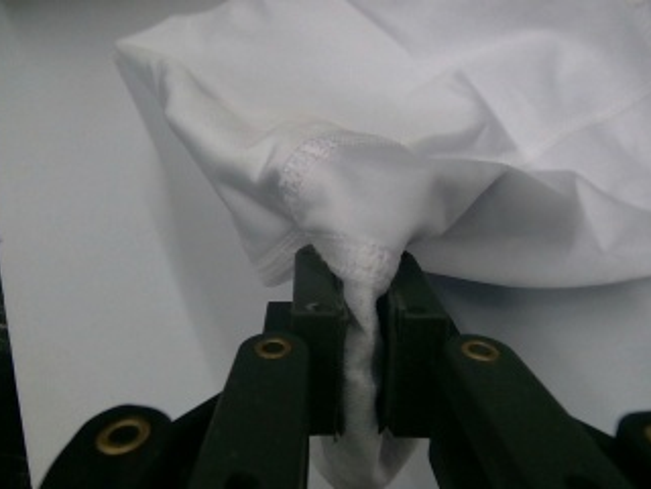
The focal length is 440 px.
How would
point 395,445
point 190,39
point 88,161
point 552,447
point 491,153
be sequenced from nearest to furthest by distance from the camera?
1. point 552,447
2. point 395,445
3. point 491,153
4. point 88,161
5. point 190,39

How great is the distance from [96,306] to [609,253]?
0.16m

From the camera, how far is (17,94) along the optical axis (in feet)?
0.69

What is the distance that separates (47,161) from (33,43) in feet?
0.29

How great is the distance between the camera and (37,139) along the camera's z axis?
19.3cm

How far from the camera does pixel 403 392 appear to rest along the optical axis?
7.7 centimetres

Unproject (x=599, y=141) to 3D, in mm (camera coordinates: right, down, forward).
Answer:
(88, -33, 145)

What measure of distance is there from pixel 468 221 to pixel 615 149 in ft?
0.22

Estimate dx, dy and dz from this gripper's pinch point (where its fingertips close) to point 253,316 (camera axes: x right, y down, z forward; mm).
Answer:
(-28, 15, 32)

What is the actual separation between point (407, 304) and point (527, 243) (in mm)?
49

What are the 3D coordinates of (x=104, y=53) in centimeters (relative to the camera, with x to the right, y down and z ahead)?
(-11.3, -9.7, 22.0)

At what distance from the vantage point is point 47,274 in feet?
0.52

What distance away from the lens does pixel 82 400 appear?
13.5cm

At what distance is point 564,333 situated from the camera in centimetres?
13.6

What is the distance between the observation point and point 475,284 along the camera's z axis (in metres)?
0.13

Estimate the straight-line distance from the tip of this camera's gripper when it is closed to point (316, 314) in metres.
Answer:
0.04

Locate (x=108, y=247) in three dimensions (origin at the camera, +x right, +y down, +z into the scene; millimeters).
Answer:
(-82, 1, 162)

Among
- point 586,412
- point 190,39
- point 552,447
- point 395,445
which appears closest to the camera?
point 552,447

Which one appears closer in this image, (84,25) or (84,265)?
(84,265)

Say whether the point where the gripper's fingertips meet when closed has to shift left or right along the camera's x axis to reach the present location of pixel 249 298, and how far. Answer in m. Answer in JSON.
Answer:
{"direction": "left", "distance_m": 0.030}

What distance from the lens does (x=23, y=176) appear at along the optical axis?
18.3cm

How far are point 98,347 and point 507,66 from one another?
18.3 cm

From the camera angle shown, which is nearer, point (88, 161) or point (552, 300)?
point (552, 300)

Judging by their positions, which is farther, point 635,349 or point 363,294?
point 635,349

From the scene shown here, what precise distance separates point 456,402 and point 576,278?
2.69 inches

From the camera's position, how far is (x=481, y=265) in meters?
0.11

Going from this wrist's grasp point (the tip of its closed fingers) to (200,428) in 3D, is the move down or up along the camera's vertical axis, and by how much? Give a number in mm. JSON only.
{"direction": "down", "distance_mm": 19}
